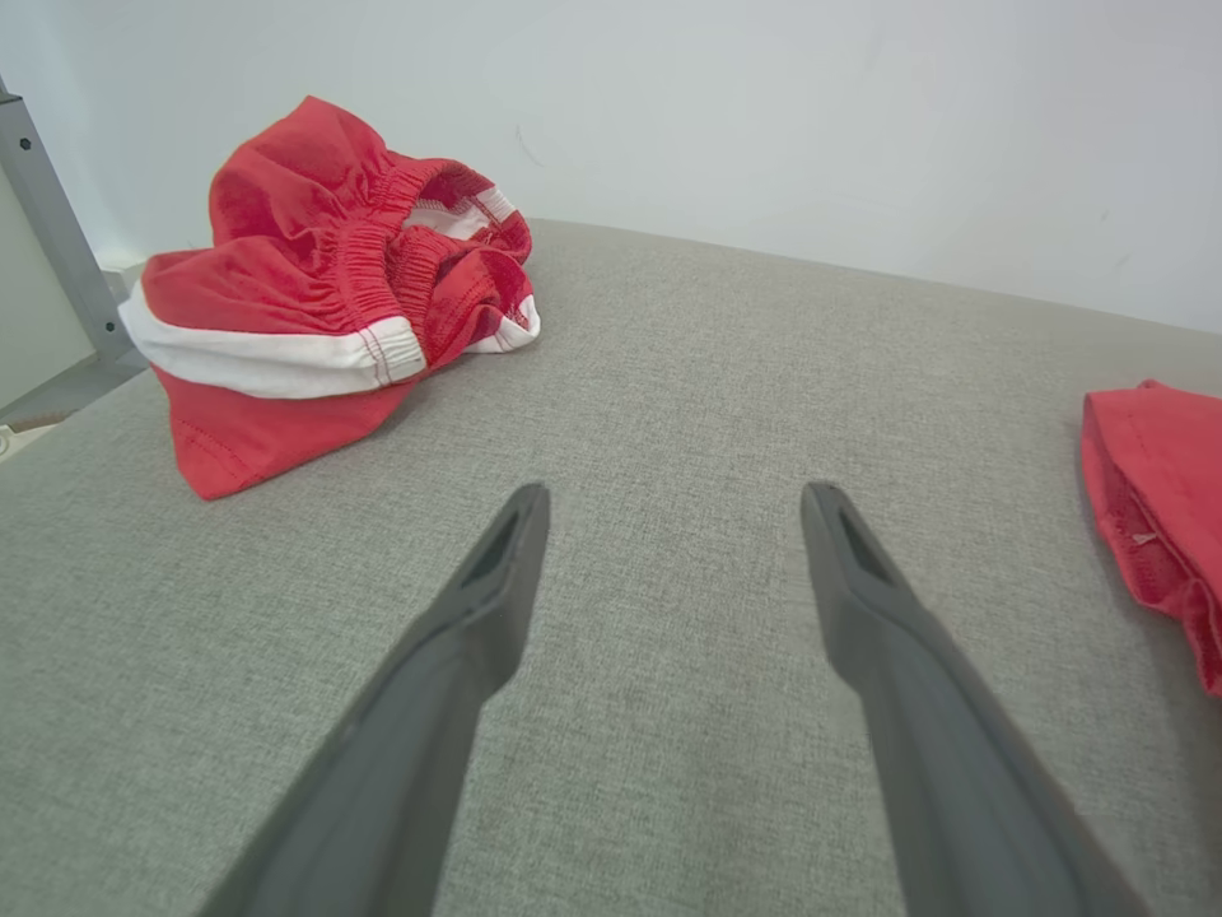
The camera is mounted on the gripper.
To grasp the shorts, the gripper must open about 117 mm.
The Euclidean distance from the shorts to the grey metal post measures 719 mm.
